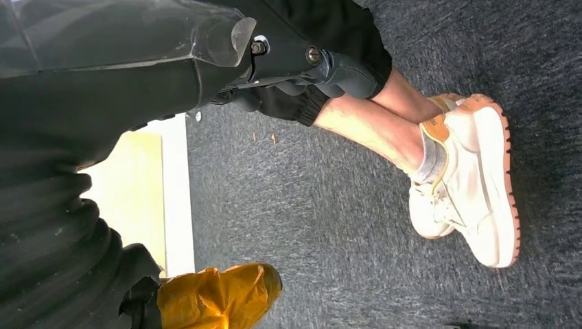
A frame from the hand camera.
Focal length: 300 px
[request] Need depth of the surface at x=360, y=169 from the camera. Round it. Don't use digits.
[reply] seventy-two centimetres
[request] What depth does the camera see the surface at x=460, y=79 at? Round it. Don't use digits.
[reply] fifty-six centimetres
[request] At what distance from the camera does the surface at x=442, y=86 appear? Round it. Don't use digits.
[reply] fifty-nine centimetres
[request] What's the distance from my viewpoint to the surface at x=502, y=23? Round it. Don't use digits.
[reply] fifty-two centimetres
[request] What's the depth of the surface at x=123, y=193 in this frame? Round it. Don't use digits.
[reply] one hundred forty centimetres
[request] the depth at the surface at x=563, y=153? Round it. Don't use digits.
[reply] forty-five centimetres
